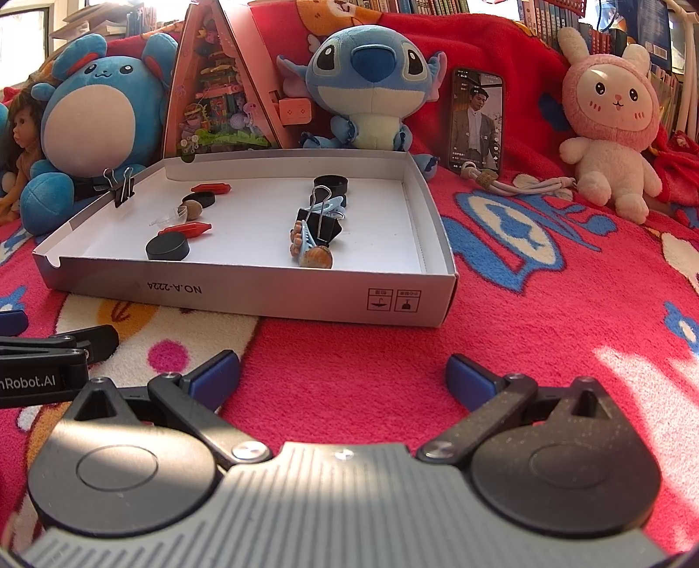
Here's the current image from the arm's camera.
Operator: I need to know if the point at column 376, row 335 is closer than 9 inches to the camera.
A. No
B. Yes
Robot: B.
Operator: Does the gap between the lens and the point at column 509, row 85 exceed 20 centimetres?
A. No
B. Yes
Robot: B.
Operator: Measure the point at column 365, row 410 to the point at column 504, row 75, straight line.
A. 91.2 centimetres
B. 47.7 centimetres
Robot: B.
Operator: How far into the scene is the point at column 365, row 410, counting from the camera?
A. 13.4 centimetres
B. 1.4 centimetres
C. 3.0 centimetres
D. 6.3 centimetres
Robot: A.
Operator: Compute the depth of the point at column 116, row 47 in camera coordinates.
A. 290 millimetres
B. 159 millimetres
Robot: A.
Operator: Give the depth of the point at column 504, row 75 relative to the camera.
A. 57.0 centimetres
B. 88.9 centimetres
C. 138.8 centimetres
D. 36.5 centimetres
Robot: D.
